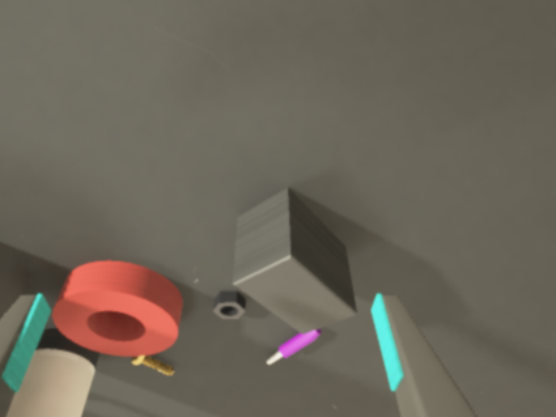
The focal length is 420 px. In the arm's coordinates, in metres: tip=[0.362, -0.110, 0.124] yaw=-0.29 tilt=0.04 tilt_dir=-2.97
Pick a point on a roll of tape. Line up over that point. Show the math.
Roll of tape: at (124, 296)
Going straight down, the gripper lands at: (229, 150)
Offset right in the picture ≈ -0.053 m
Offset up in the picture ≈ -0.076 m
Picture right, in the arm's axes = (cos(yaw), sin(yaw)) = (cos(-0.29), sin(-0.29)) = (0.958, -0.286)
Picture up, in the arm's axes = (-sin(yaw), cos(yaw)) = (0.286, 0.958)
Move = offset right · picture right + offset up · picture up = -0.053 · (0.958, -0.286) + (-0.076) · (0.286, 0.958) = (-0.073, -0.058) m
New position = tip + move = (0.362, -0.110) + (-0.073, -0.058) = (0.289, -0.168) m
Length of the move = √((-0.073)² + (-0.058)²) = 0.093 m
Lined up before moving (within 0.02 m)? 0.093 ≥ 0.02, so no
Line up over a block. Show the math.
Block: at (293, 264)
Going straight down, the gripper lands at: (229, 150)
Offset right in the picture ≈ 0.026 m
Offset up in the picture ≈ -0.022 m
Picture right, in the arm's axes = (cos(yaw), sin(yaw)) = (cos(-0.29), sin(-0.29)) = (0.958, -0.286)
Picture up, in the arm's axes = (-sin(yaw), cos(yaw)) = (0.286, 0.958)
Move = offset right · picture right + offset up · picture up = 0.026 · (0.958, -0.286) + (-0.022) · (0.286, 0.958) = (0.019, -0.029) m
New position = tip + move = (0.362, -0.110) + (0.019, -0.029) = (0.381, -0.139) m
Length of the move = √(0.019² + (-0.029)²) = 0.035 m
Lined up before moving (within 0.02 m)? 0.035 ≥ 0.02, so no
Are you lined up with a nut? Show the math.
Nut: at (229, 300)
Going straight down, the gripper lands at: (229, 150)
Offset right in the picture ≈ -0.002 m
Offset up in the picture ≈ -0.095 m
Picture right, in the arm's axes = (cos(yaw), sin(yaw)) = (cos(-0.29), sin(-0.29)) = (0.958, -0.286)
Picture up, in the arm's axes = (-sin(yaw), cos(yaw)) = (0.286, 0.958)
Move = offset right · picture right + offset up · picture up = -0.002 · (0.958, -0.286) + (-0.095) · (0.286, 0.958) = (-0.029, -0.090) m
New position = tip + move = (0.362, -0.110) + (-0.029, -0.090) = (0.333, -0.200) m
Length of the move = √((-0.029)² + (-0.090)²) = 0.095 m
Lined up (within 0.02 m)? 0.095 ≥ 0.02, so no
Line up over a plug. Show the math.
Plug: at (295, 345)
Going straight down, the gripper lands at: (229, 150)
Offset right in the picture ≈ 0.038 m
Offset up in the picture ≈ -0.142 m
Picture right, in the arm's axes = (cos(yaw), sin(yaw)) = (cos(-0.29), sin(-0.29)) = (0.958, -0.286)
Picture up, in the arm's axes = (-sin(yaw), cos(yaw)) = (0.286, 0.958)
Move = offset right · picture right + offset up · picture up = 0.038 · (0.958, -0.286) + (-0.142) · (0.286, 0.958) = (-0.004, -0.147) m
New position = tip + move = (0.362, -0.110) + (-0.004, -0.147) = (0.358, -0.257) m
Length of the move = √((-0.004)² + (-0.147)²) = 0.147 m
Lined up before moving (within 0.02 m)? 0.147 ≥ 0.02, so no
